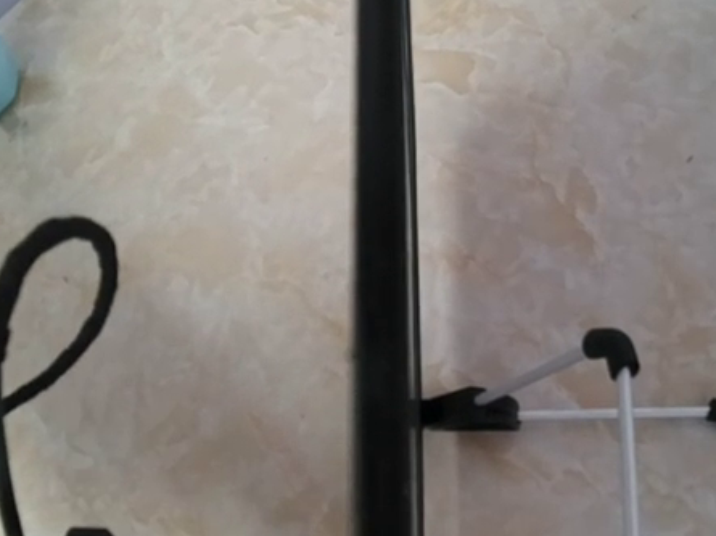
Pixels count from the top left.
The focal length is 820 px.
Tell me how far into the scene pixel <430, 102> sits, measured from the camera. 467 mm, roughly.
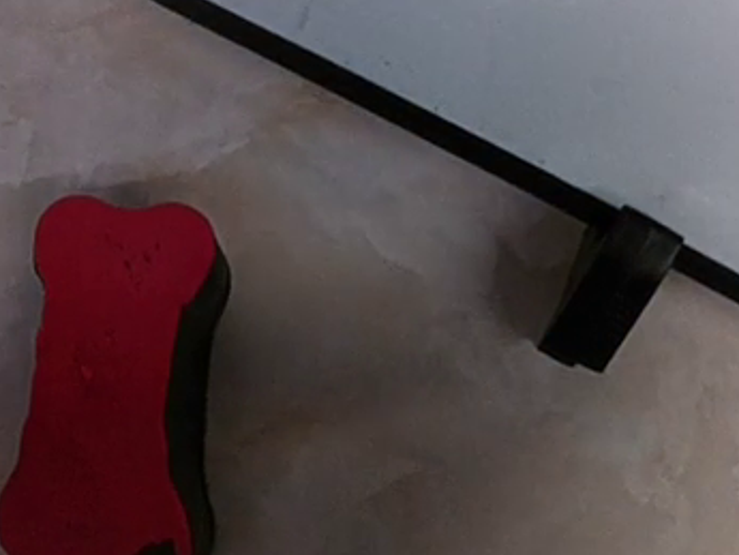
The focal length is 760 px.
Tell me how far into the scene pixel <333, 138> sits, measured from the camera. 168 mm, roughly.
